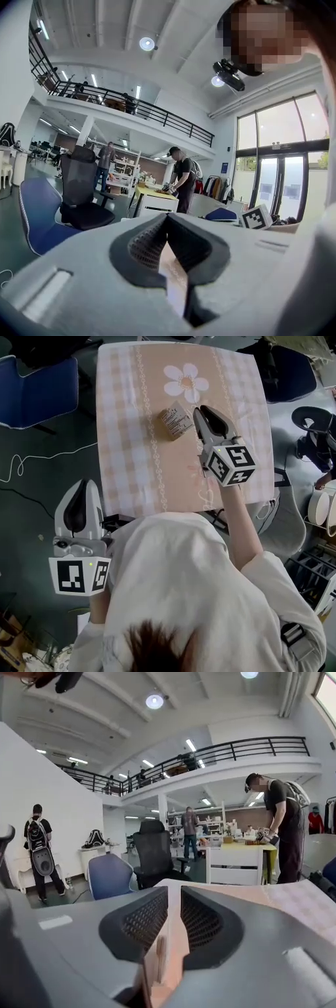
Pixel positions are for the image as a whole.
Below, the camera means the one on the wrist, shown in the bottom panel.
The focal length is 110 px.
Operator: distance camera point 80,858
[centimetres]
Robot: Roughly 228.0 centimetres.
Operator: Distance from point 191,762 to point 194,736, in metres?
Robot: Roughly 2.138 metres.
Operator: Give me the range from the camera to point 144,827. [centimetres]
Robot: Roughly 141.8 centimetres.
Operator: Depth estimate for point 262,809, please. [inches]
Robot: Roughly 191.0 inches.
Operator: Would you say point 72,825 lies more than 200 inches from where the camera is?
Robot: No.
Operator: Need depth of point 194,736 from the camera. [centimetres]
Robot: Roughly 382.7 centimetres.
